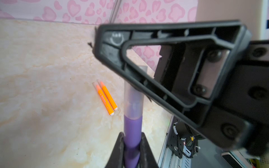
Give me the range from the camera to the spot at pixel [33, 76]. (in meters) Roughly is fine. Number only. 0.28
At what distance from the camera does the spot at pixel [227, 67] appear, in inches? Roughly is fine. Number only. 2
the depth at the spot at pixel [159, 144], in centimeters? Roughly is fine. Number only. 36
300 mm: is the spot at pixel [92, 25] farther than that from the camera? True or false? True.
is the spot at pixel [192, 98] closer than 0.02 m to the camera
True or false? False.
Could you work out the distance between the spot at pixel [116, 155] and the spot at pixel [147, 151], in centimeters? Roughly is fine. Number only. 2
